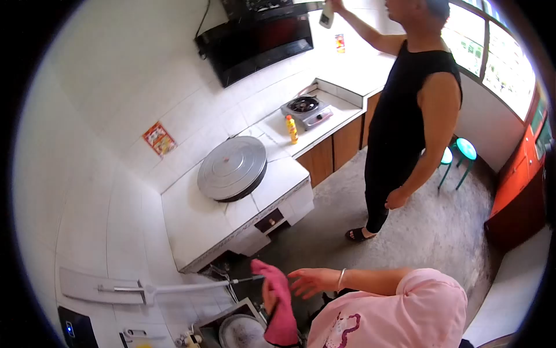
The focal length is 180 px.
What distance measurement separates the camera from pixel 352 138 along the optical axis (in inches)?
63.76

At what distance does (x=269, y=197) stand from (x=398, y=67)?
0.992 metres

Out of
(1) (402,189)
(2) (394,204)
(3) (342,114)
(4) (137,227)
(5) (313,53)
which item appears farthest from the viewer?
(5) (313,53)

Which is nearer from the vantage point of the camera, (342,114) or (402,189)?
(402,189)

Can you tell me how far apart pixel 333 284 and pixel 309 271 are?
0.237 ft

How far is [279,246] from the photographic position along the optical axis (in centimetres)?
173.2

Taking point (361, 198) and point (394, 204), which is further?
point (361, 198)

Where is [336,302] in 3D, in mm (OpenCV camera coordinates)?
(152, 350, 432)

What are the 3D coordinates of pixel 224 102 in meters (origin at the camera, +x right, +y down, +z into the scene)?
(-0.477, -0.644, 1.233)

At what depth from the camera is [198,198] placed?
117.8 cm

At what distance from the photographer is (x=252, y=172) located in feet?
3.759

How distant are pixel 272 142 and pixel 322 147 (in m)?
0.437

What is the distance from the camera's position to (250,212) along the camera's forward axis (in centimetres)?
107.9

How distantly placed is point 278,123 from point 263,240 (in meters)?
1.042

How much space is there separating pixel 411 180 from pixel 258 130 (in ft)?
4.205

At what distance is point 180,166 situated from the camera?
56.97 inches

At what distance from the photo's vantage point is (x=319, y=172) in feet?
5.683

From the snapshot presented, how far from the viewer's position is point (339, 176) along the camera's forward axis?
1.778m

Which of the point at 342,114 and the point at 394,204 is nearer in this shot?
the point at 394,204

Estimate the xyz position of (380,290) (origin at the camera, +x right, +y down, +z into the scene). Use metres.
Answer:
(0.249, 0.275, 0.359)

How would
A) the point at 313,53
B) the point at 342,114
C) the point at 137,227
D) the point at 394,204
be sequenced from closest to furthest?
1. the point at 394,204
2. the point at 137,227
3. the point at 342,114
4. the point at 313,53

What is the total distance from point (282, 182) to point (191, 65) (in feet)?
3.449

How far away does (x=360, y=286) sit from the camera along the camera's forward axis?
0.370 meters
